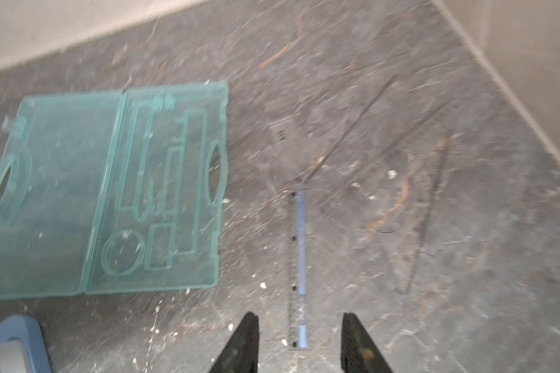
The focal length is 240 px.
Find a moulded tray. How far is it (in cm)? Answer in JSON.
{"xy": [102, 206], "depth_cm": 30.2}
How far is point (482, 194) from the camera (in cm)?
28.1
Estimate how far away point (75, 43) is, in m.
0.394
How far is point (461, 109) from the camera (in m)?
0.316
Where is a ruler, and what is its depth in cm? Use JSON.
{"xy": [298, 343], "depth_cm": 24.5}
